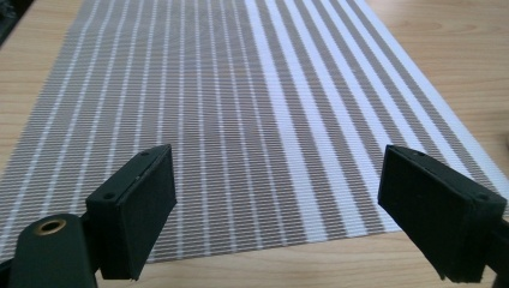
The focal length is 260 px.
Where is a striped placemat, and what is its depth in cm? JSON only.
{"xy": [277, 87], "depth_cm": 19.9}
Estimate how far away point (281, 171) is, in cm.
15.5
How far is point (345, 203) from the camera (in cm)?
14.8
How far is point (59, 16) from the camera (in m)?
0.21
